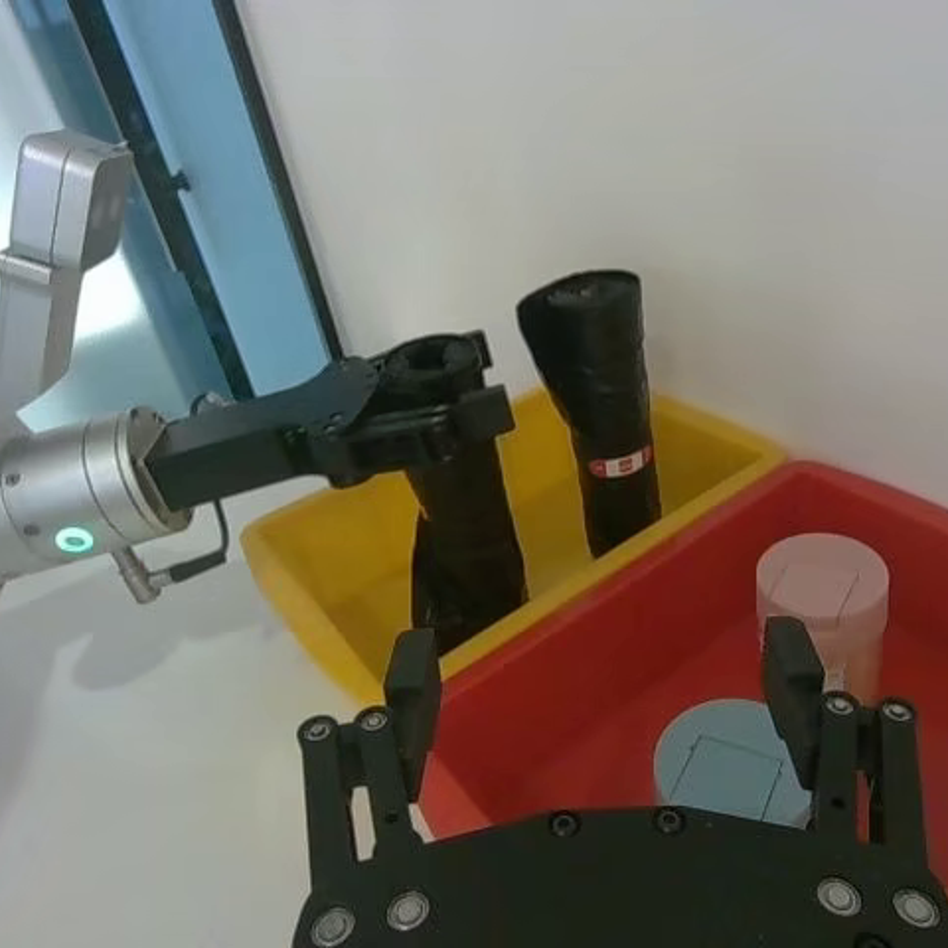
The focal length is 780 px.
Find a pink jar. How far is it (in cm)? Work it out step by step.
Pixel: (820, 591)
Endpoints: (757, 603), (886, 622)
Apparent size = √((886 - 757)² + (622 - 603)²) = 130 px
Real size ≈ 4.7 cm
Depth = focal length × real size / apparent size = 780 × 4.7 / 130 = 28.2 cm
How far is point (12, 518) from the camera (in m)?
0.304
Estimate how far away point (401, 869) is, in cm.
10.6
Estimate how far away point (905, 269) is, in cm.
30.9
